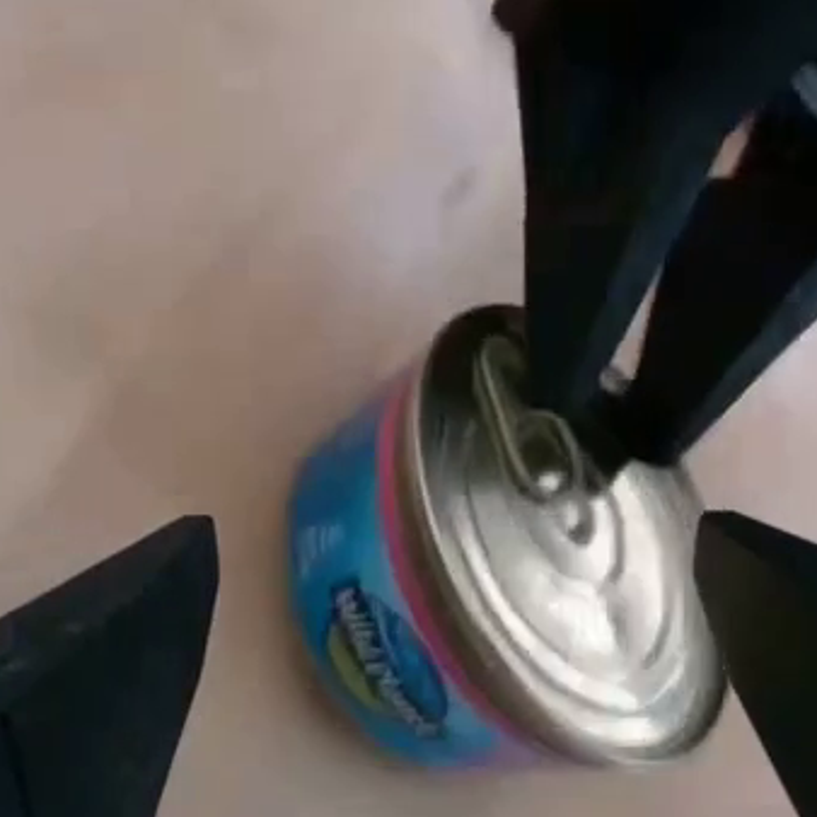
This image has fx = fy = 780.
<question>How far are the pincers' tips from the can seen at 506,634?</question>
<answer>1.5 centimeters</answer>
